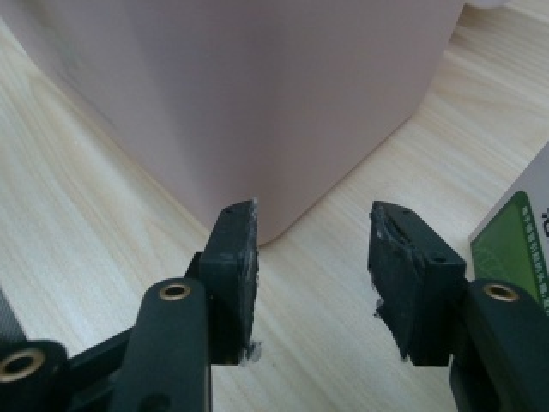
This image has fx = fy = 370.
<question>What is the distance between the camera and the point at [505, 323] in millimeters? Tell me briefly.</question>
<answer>That's 60 mm.</answer>
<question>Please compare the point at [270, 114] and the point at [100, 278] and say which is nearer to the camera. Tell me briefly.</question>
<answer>The point at [270, 114] is nearer the lens.</answer>
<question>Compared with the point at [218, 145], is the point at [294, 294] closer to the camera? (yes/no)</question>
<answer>No.</answer>
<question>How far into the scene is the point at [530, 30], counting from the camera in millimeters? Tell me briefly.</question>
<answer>I'd say 254 mm.</answer>
